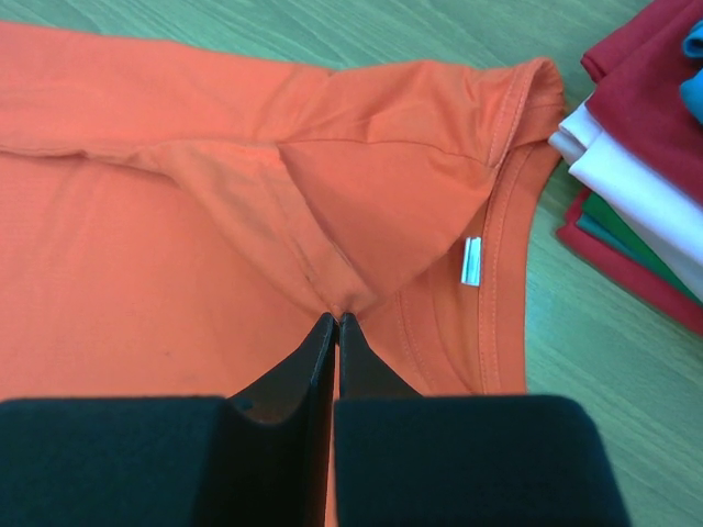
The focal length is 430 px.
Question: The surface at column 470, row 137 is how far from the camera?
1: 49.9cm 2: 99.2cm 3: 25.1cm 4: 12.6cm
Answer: 3

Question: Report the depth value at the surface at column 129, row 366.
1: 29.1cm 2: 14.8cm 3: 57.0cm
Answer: 1

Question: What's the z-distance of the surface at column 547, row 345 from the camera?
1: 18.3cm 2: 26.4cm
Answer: 2

